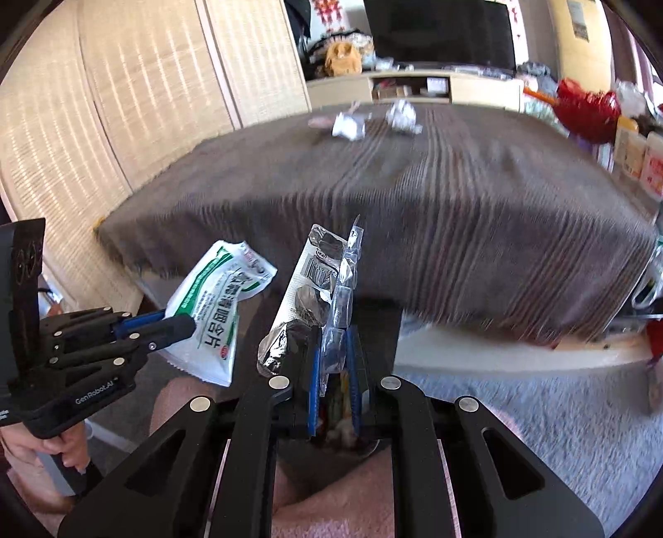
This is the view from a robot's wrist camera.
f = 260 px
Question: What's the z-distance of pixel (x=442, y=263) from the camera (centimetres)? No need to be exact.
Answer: 22

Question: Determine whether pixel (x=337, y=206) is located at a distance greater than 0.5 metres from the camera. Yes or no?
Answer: no

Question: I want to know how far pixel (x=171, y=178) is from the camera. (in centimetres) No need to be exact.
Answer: 45

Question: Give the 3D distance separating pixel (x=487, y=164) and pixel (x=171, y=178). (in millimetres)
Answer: 567

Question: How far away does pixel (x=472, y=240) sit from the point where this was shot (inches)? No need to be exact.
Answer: 7

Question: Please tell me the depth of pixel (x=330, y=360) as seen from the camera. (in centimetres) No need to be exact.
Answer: 13

